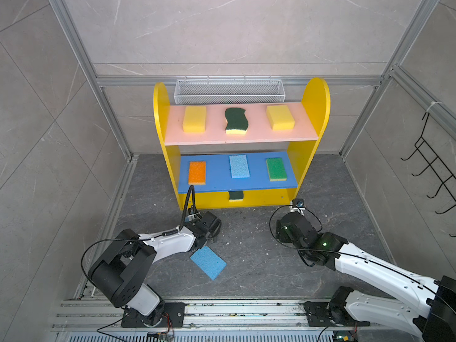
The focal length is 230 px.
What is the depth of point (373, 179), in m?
1.083
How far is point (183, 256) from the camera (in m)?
0.880
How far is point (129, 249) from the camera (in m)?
0.502
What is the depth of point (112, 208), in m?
1.075
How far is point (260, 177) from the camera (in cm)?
94.0
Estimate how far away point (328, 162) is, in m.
1.207
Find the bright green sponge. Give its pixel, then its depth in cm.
(276, 171), 94.4 cm
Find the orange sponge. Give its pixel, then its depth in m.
(197, 170), 0.947 m
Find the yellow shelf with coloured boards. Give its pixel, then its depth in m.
(239, 155), 1.008 m
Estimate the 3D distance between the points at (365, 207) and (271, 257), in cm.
55.1
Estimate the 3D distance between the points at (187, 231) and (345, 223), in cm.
70.9
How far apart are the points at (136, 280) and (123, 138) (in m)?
0.884
